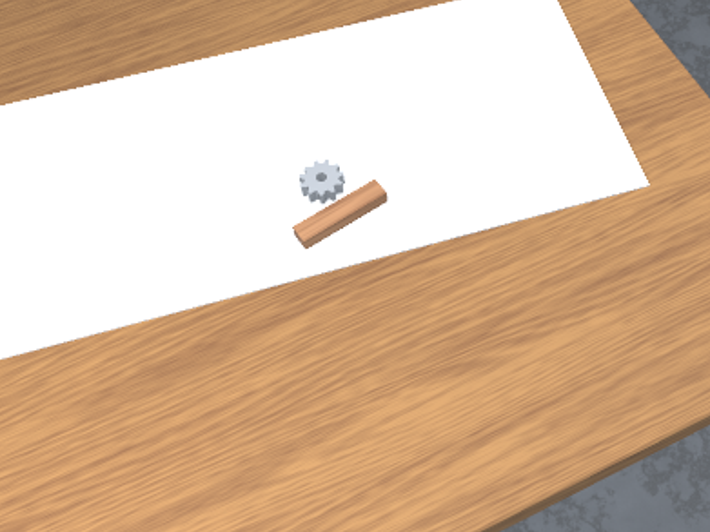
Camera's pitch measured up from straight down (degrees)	31 degrees
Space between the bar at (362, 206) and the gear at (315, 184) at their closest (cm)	1.0cm
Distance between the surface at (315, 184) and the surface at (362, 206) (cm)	4.9cm
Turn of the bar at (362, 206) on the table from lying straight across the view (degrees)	33 degrees
